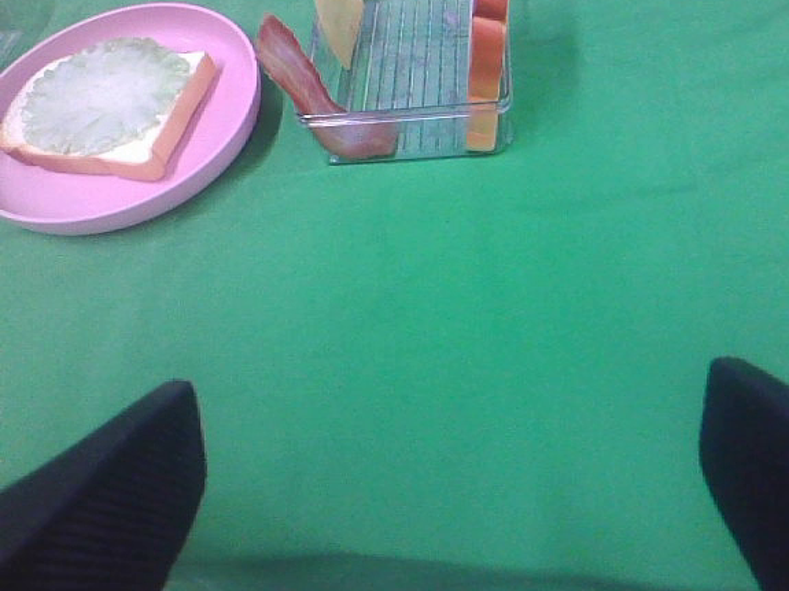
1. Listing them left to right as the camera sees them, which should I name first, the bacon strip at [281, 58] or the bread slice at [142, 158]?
The bread slice
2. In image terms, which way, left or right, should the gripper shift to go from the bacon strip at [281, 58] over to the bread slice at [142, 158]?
Left
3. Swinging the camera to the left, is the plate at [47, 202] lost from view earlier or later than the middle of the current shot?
Later
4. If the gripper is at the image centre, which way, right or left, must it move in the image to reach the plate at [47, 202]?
Left
